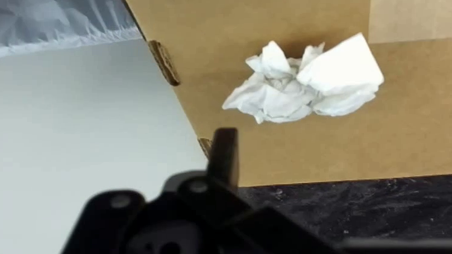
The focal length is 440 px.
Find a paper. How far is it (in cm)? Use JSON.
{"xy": [325, 83], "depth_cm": 21.9}
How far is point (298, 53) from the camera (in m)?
0.24
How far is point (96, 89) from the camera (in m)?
0.84
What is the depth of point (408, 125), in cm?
29.5
